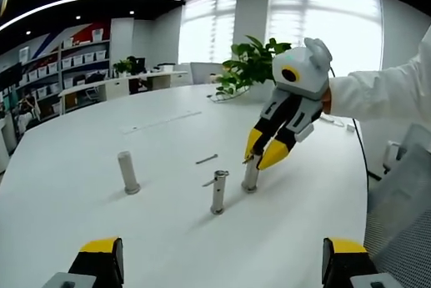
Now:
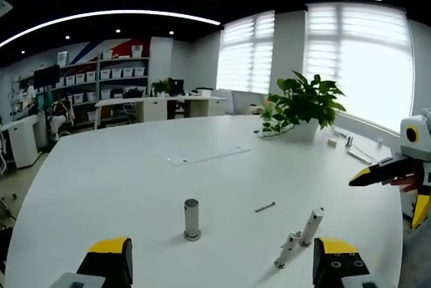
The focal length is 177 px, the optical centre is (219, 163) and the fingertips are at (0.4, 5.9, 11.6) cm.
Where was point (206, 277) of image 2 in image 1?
[140, 226]
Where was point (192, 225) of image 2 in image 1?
[129, 179]
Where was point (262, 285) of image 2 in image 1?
[195, 231]
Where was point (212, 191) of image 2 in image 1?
[158, 151]
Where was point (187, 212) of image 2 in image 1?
[122, 166]
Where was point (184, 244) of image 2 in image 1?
[123, 198]
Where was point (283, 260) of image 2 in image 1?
[218, 204]
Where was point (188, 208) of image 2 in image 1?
[121, 161]
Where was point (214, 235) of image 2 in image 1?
[153, 188]
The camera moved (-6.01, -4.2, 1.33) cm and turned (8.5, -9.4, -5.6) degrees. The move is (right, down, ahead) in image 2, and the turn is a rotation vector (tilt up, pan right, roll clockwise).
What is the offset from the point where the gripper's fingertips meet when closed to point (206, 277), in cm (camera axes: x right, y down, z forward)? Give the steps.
Match in image 1: (140, 226)
Lens distortion: too large to triangulate
Estimated depth ≈ 19.0 cm
Right of the camera ≈ -1.7 cm
Down from the camera ≈ 14.4 cm
From the fingertips = (right, down, depth) - fingertips = (-1.7, 14.4, 19.0) - (0.4, 5.9, 11.6) = (-2.1, 8.5, 7.4) cm
If I closed now, would that point be between the fingertips? no
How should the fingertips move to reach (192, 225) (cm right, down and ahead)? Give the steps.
Match in image 1: (129, 179)
Lens distortion: too large to triangulate
Estimated depth ≈ 23.9 cm
Right of the camera ≈ -3.9 cm
Down from the camera ≈ 8.8 cm
From the fingertips = (right, down, depth) - fingertips = (-3.9, 8.8, 23.9) - (0.4, 5.9, 11.6) = (-4.3, 2.9, 12.3) cm
If I closed now, would that point be between the fingertips? no
